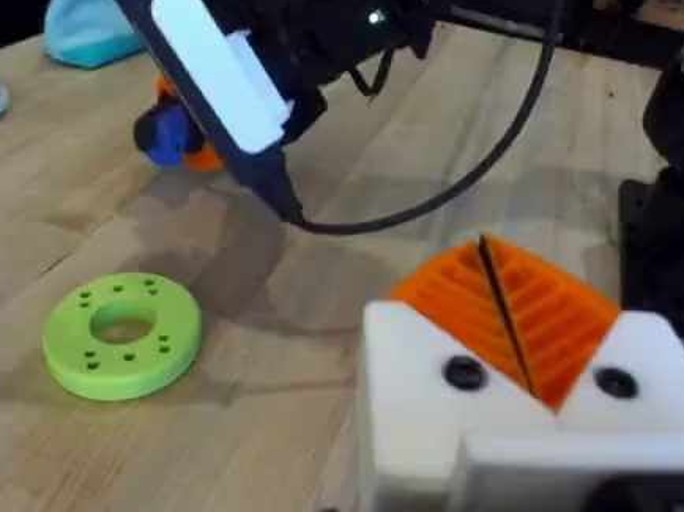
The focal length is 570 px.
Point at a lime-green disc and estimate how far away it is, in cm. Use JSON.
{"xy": [111, 367], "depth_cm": 31.2}
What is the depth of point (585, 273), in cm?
45.3
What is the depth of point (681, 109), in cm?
39.7
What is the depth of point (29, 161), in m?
0.495
